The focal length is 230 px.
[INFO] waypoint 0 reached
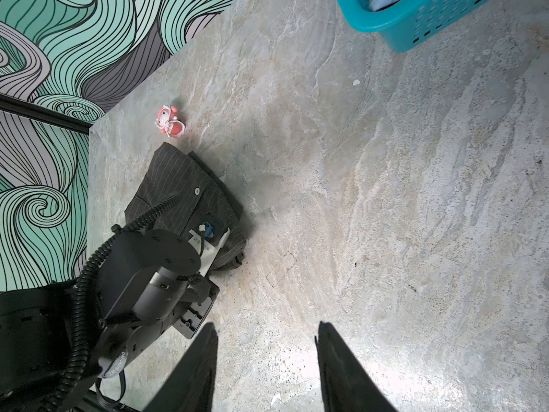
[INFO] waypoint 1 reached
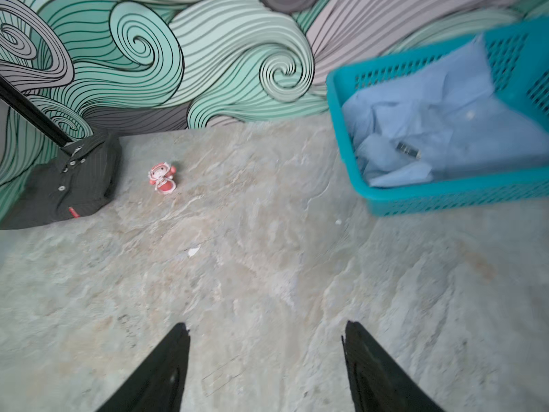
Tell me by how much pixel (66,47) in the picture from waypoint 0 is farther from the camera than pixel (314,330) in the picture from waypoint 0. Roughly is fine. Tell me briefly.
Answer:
Estimated 189 mm.
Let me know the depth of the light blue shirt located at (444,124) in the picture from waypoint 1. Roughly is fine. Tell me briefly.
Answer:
Around 380 mm.
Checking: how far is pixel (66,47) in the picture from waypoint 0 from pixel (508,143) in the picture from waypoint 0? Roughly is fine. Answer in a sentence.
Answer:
It comes to 779 mm.
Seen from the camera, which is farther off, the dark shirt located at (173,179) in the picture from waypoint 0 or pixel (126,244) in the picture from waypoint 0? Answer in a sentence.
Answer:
The dark shirt located at (173,179) in the picture from waypoint 0 sits farther back.
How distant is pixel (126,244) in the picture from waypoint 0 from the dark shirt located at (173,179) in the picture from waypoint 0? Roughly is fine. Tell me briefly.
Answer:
Roughly 234 mm.
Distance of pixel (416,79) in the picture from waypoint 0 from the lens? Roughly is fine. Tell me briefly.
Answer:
Estimated at 266 mm.
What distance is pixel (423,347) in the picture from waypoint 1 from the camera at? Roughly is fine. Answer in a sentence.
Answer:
It's about 269 mm away.
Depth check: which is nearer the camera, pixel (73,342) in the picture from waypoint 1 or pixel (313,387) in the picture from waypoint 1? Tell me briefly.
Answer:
Should be pixel (313,387) in the picture from waypoint 1.
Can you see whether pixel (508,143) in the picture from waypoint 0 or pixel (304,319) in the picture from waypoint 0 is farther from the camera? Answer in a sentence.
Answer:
Pixel (304,319) in the picture from waypoint 0 is farther.
